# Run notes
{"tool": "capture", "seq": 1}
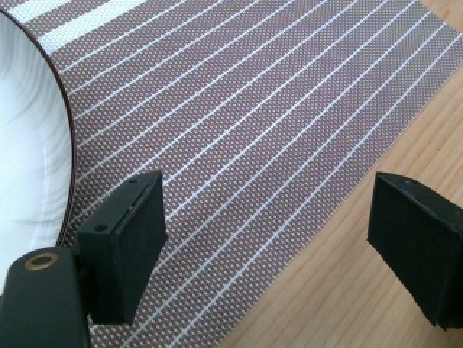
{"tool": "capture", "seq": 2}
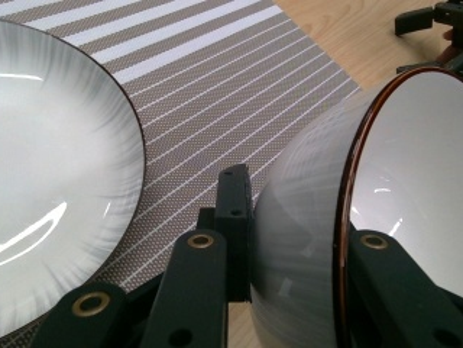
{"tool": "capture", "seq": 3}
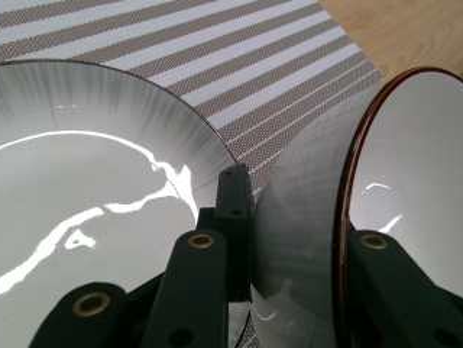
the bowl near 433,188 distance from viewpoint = 16.4 centimeters
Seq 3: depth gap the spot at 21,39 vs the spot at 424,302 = 14.5 centimeters
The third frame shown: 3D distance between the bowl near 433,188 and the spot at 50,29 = 25.3 centimeters
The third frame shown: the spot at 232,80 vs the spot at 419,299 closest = The spot at 419,299
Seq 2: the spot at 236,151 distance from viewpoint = 23.9 centimeters
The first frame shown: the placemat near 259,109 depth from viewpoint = 16.3 centimeters
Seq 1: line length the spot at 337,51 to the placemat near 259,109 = 6.6 centimeters
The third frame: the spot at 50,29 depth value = 20.8 centimeters
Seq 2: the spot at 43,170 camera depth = 18.8 centimeters
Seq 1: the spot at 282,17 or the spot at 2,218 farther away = The spot at 282,17
